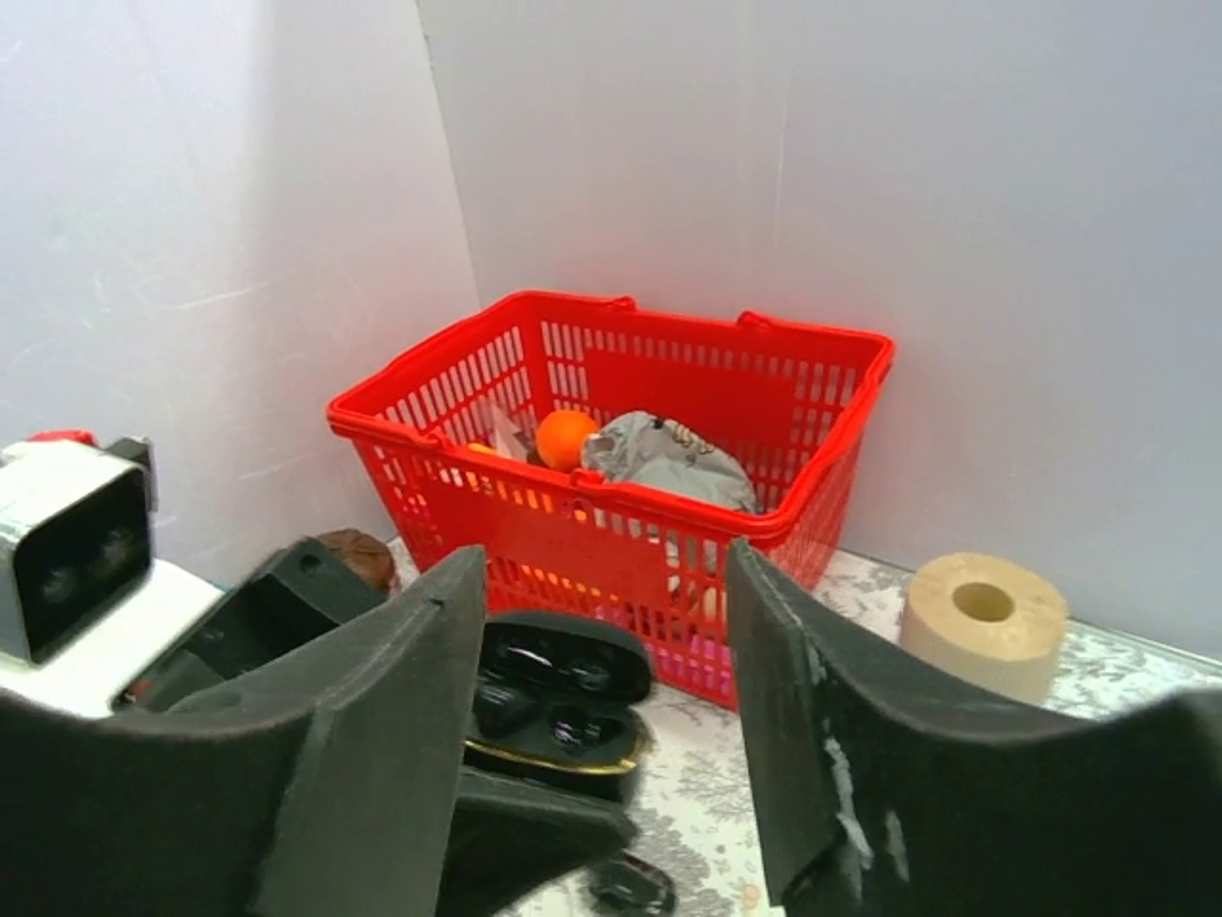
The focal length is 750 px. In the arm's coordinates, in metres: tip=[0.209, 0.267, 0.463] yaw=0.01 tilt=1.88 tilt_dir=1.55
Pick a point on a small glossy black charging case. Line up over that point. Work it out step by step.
Small glossy black charging case: at (558, 725)
Going straight down, the gripper lands at: (636, 776)
Offset right in the image: about -0.020 m
Offset up in the image: about 0.014 m
Image right, in the arm's axes = (cos(yaw), sin(yaw)) = (cos(0.01), sin(0.01)) = (1.000, 0.010)
Image up, in the arm's axes = (-sin(yaw), cos(yaw)) = (-0.010, 1.000)
Move = offset right * image right + offset up * image up = -0.020 * (1.000, 0.010) + 0.014 * (-0.010, 1.000) = (-0.020, 0.014) m
Target = tip + move = (0.209, 0.267) + (-0.020, 0.014) = (0.189, 0.281) m
Distance to move = sqrt((-0.020)^2 + 0.014^2) = 0.024 m
Lined up before the move (within 0.02 m)? 0.024 >= 0.02, so no
